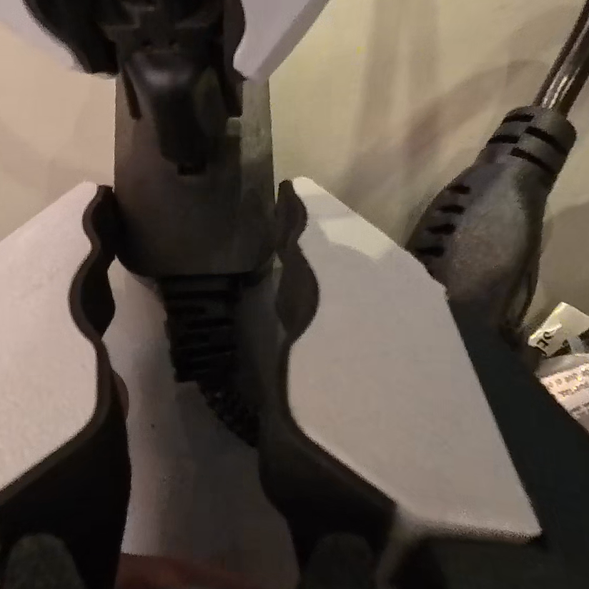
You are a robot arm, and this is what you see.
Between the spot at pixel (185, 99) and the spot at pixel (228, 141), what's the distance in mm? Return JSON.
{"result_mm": 32}
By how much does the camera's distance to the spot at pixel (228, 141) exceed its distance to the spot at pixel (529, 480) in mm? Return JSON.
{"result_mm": 58}
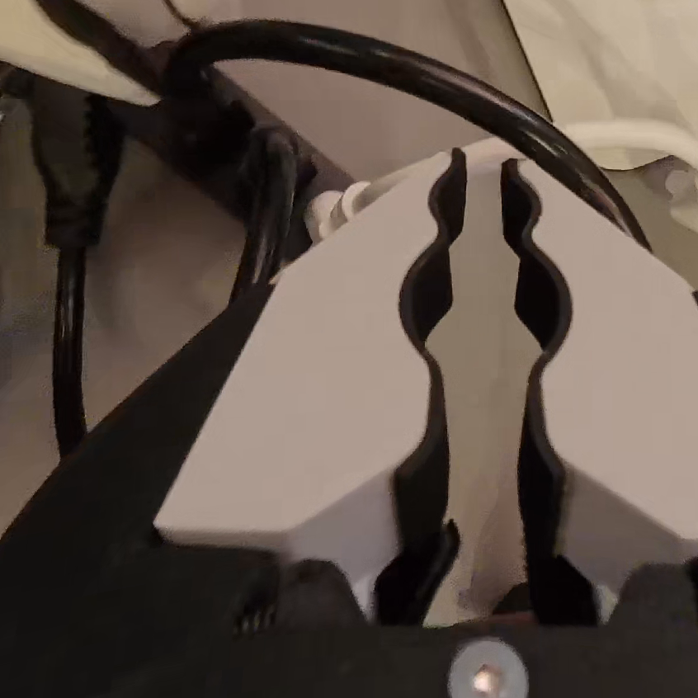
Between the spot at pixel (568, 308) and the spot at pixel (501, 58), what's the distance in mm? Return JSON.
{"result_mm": 220}
